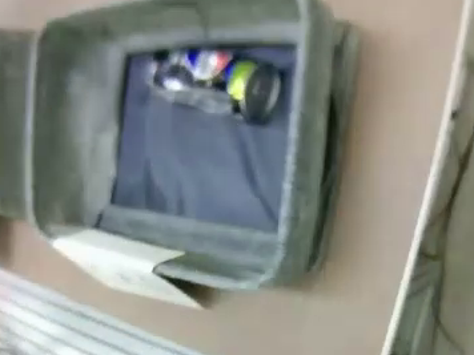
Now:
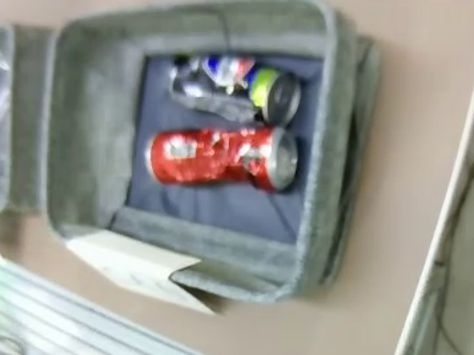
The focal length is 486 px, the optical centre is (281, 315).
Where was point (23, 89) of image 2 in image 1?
[7, 93]
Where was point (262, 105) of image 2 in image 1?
[240, 98]
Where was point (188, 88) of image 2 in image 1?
[167, 82]
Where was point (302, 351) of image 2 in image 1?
[293, 342]
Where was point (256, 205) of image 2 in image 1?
[239, 196]
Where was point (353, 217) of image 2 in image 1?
[338, 203]
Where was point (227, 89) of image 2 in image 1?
[205, 83]
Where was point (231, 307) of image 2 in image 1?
[217, 300]
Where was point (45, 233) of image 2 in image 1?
[33, 235]
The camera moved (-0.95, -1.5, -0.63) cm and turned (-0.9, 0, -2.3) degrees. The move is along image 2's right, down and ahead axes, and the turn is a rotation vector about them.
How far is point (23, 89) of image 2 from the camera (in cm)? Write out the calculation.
Match in image 1: (7, 93)
Lens distortion: too large to triangulate
Depth ≈ 43.0 cm
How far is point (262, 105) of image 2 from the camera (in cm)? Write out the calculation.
Match in image 1: (240, 98)
Lens distortion: too large to triangulate
Depth ≈ 35.1 cm
